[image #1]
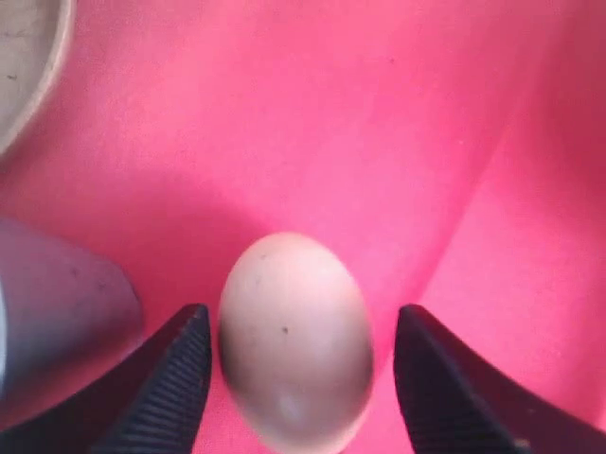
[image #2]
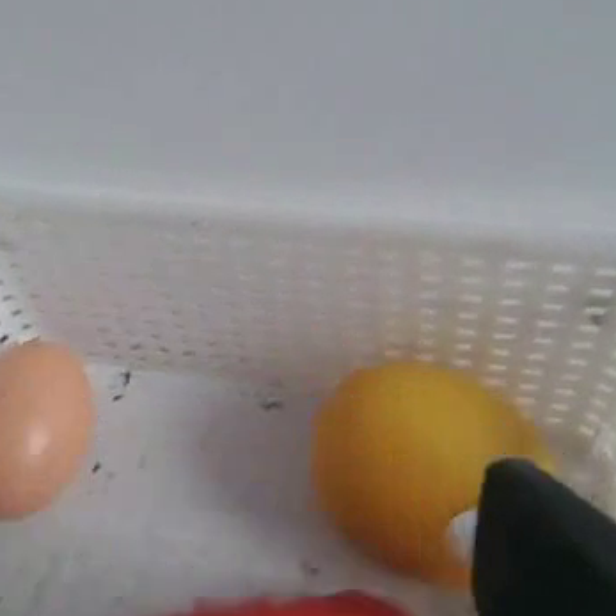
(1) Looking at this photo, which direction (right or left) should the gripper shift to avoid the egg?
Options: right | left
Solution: right
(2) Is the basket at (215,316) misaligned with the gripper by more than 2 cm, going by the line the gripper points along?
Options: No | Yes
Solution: Yes
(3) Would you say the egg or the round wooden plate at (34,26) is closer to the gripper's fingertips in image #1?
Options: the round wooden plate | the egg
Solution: the egg
